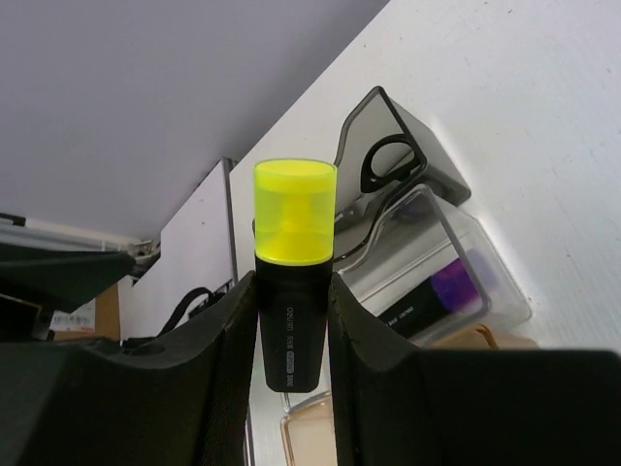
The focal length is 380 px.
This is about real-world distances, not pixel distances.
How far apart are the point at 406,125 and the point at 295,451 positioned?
222 millimetres

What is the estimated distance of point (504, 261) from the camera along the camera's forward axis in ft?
0.767

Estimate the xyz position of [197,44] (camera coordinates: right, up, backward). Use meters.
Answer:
(-0.123, 0.212, -0.410)

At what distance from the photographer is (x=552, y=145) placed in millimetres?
227

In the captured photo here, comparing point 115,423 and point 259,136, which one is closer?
point 115,423

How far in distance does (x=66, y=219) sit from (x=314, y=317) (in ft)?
2.105

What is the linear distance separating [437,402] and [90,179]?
636mm

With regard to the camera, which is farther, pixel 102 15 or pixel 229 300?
pixel 102 15

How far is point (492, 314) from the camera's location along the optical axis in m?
0.179

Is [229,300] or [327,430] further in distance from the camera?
[327,430]

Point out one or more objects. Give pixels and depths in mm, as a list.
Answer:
- yellow-capped marker (291,282): 130 mm

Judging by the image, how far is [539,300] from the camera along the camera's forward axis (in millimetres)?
214

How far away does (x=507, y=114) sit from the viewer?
251mm

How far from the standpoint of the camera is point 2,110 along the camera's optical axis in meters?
0.440

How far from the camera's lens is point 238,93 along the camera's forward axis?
474 millimetres

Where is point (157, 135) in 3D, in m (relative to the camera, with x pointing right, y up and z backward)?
(-0.207, 0.139, -0.510)

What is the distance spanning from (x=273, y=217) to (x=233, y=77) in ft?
1.281

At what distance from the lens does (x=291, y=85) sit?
0.474m
